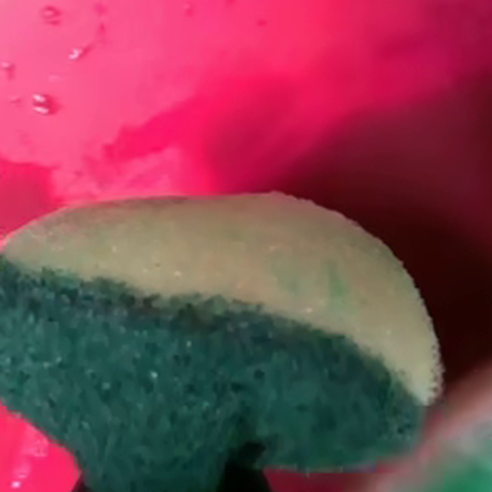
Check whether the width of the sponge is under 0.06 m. yep
